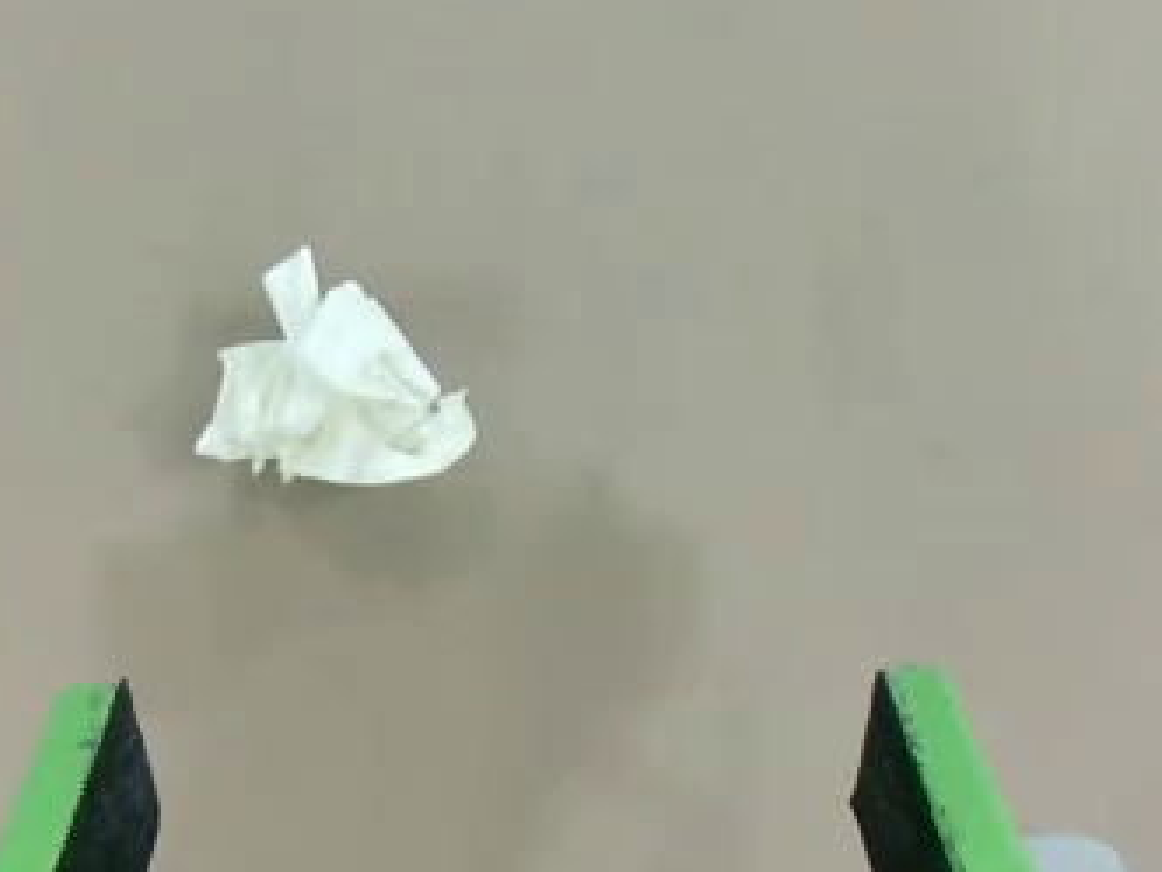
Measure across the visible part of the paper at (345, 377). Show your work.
Real size ~ 6.8 cm
Edge pixels: (228, 346), (471, 412)
Size in the image = sqrt((471 - 228)**2 + (412 - 346)**2) = 252 px
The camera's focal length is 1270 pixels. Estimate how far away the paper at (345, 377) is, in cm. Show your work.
Distance from the camera = focal length * real size / size in the image = 1270 * 6.8 / 252 = 34.3 cm
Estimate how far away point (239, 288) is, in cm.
35.1
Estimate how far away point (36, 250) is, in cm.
34.5
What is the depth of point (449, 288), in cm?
35.8
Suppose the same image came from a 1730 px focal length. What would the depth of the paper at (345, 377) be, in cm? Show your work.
Distance from the camera = focal length * real size / size in the image = 1730 * 6.8 / 252 = 46.7 cm
